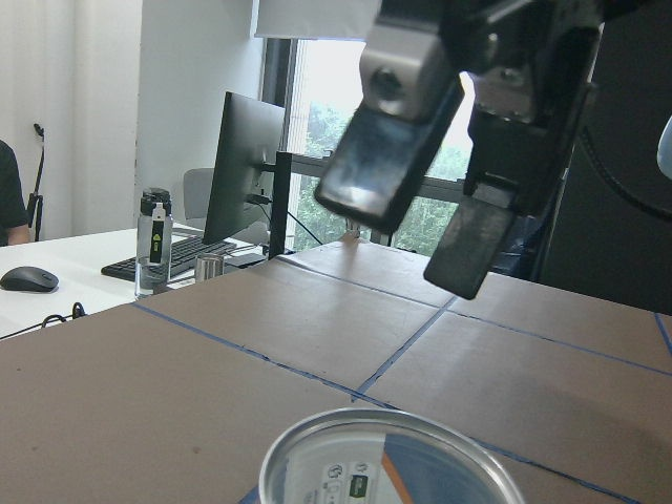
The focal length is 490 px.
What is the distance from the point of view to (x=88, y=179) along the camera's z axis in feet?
7.63

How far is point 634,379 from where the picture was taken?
753mm

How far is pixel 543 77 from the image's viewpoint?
0.692 feet

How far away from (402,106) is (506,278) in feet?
3.77

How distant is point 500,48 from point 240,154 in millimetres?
944

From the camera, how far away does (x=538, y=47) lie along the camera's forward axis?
193 mm

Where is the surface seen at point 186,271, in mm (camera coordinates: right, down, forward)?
(-384, 42, 1248)

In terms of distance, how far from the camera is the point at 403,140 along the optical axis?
19.4 centimetres

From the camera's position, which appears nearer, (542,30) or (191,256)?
(542,30)

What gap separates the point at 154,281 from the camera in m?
1.01

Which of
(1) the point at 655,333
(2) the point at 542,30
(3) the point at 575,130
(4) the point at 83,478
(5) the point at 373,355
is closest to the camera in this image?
(2) the point at 542,30

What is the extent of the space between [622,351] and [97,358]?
0.84 m

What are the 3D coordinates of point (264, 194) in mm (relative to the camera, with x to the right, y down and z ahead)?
(-197, -163, 1327)

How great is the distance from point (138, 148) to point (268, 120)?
1.18 meters

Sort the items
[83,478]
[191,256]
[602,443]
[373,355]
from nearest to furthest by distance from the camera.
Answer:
[83,478] → [602,443] → [373,355] → [191,256]

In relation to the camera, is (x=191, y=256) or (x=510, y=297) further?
(x=191, y=256)

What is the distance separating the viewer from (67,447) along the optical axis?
43.7cm

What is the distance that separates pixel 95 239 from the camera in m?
1.41

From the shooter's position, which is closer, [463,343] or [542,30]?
[542,30]

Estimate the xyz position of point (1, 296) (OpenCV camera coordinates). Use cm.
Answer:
(-65.7, 8.2, 95.4)

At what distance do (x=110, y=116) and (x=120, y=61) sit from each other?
242mm

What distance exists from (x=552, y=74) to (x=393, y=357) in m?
0.55

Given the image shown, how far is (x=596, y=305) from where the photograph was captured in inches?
44.55
